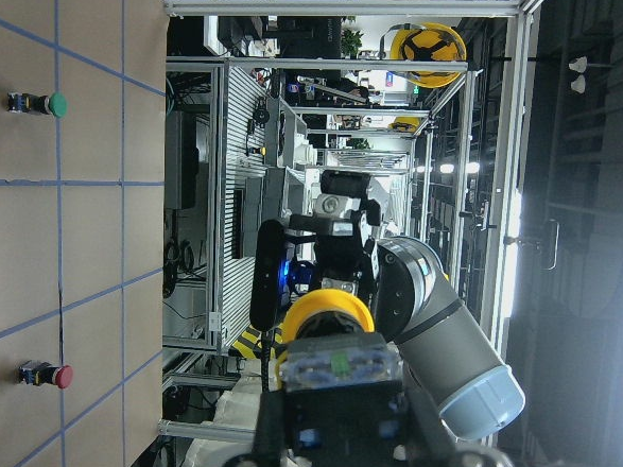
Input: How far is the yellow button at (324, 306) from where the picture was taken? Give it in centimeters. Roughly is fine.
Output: 20cm
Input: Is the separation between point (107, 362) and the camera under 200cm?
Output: Yes
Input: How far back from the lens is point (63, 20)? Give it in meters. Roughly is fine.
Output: 0.84m
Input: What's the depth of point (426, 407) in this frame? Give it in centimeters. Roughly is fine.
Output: 14cm
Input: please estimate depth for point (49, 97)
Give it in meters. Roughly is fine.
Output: 0.76m
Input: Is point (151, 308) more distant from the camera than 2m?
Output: No
